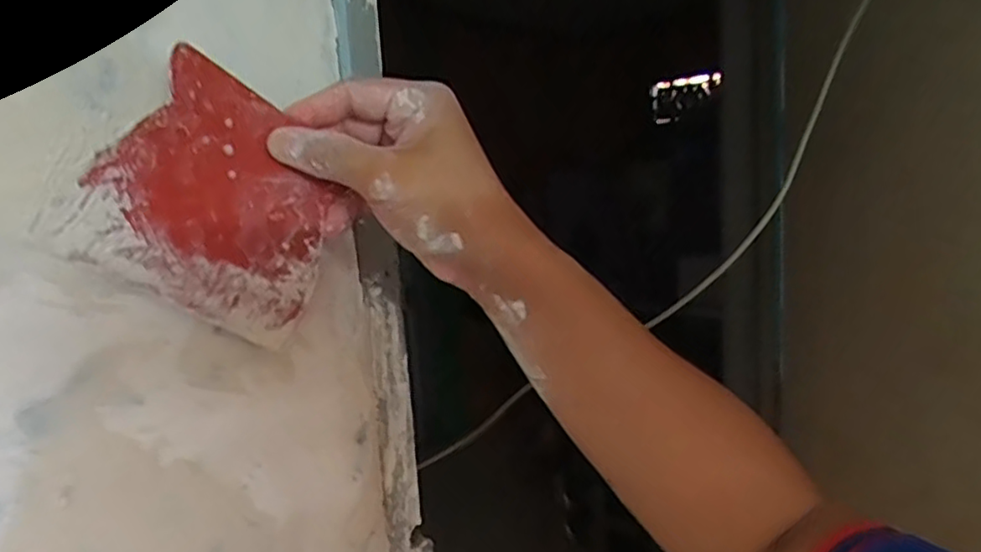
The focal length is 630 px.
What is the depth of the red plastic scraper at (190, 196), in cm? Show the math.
Edges: (97, 152), (310, 294)
Physical size ≈ 12.5 cm
Size in pixels = √((310 - 97)² + (294 - 152)²) = 256 px
Distance from the camera = focal length × physical size / size in pixels = 630 × 12.5 / 256 = 30.8 cm
